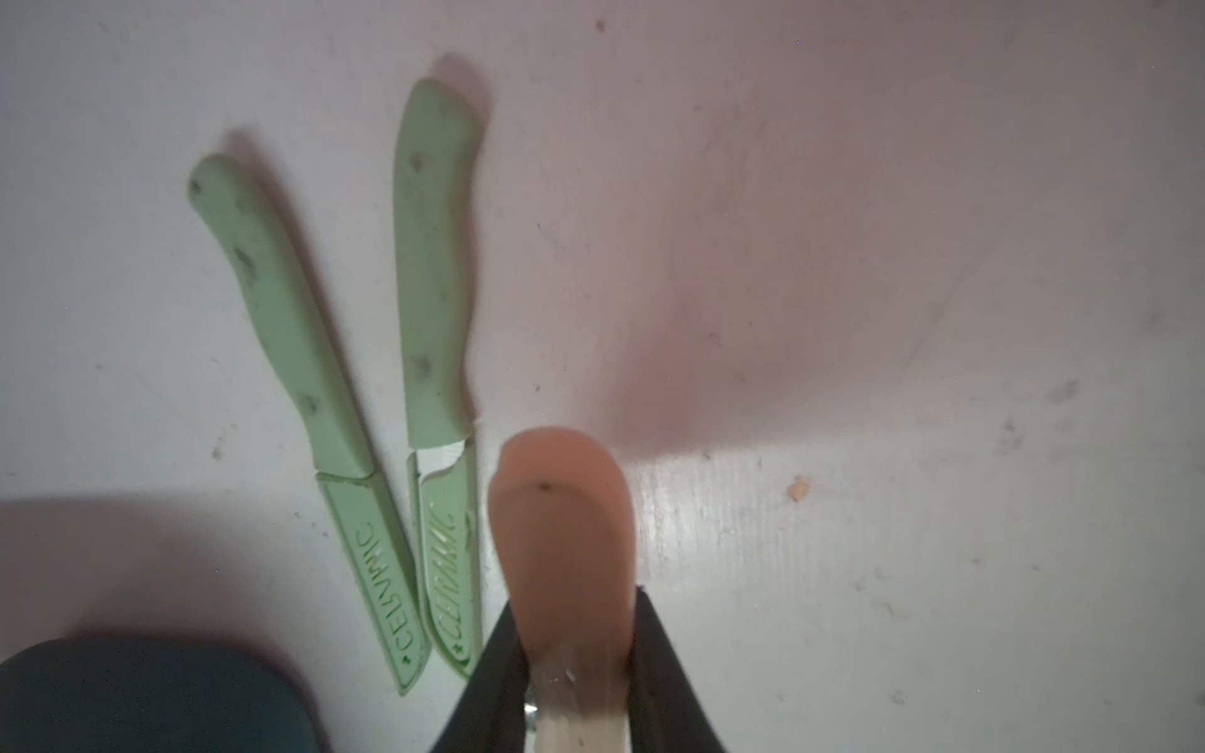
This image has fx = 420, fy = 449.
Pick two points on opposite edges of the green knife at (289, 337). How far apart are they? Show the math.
Real size ≈ 16.0 cm
Edge pixels: (212, 156), (427, 659)
Apparent size = sqrt((427 - 212)^2 + (659 - 156)^2) = 547 px
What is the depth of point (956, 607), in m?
0.125
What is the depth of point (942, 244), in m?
0.100
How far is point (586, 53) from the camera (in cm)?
10.1
